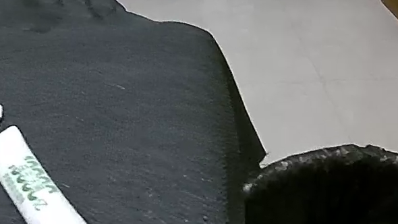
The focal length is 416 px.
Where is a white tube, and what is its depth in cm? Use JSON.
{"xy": [42, 187], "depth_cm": 16.0}
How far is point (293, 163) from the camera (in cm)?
30.1
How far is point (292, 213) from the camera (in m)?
0.314
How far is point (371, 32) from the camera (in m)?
1.289
